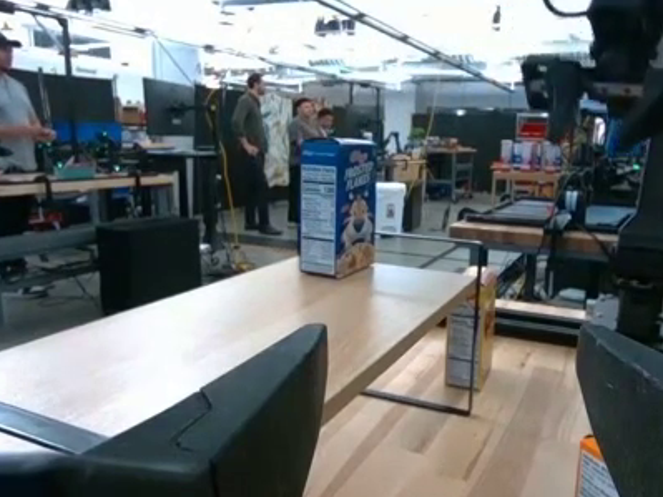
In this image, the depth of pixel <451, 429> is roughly twenty inches.
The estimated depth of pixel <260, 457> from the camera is three inches.
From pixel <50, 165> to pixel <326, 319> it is one hundred thirty-nine inches.
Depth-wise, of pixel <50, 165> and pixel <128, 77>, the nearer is pixel <50, 165>.
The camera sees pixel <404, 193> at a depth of one hundred ninety-one inches.
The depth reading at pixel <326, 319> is fifteen inches.
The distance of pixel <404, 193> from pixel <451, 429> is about one hundred seventy-five inches.
